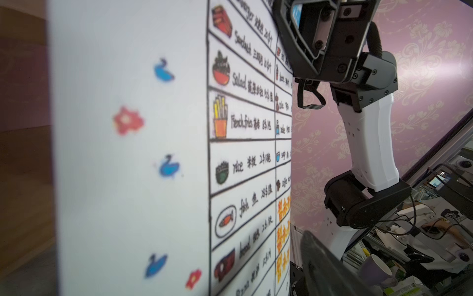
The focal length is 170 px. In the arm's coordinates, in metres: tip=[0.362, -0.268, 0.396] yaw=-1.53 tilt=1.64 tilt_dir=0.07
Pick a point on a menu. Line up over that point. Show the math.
Menu: pixel (173, 153)
Going straight down, the gripper lands at: (235, 239)
Gap right in the picture ≈ -0.045 m
Gap up in the picture ≈ -0.023 m, after correcting for the viewing angle (in raw pixels, the point is above the landing spot)
Picture right, in the arm's axes = (cos(yaw), sin(yaw)) = (cos(-1.53), sin(-1.53)) = (0.041, -0.999)
Picture up, in the arm's axes = (-sin(yaw), cos(yaw)) = (0.999, 0.041)
Move = gap right · picture right + gap up · picture up = -0.045 · (0.041, -0.999) + (-0.023) · (0.999, 0.041) = (-0.025, 0.044) m
Goal = tip + move = (0.362, -0.268) + (-0.025, 0.044) = (0.337, -0.224) m
Length of the move = √((-0.025)² + 0.044²) = 0.051 m
Lined up before moving (within 0.02 m)? 0.051 ≥ 0.02, so no
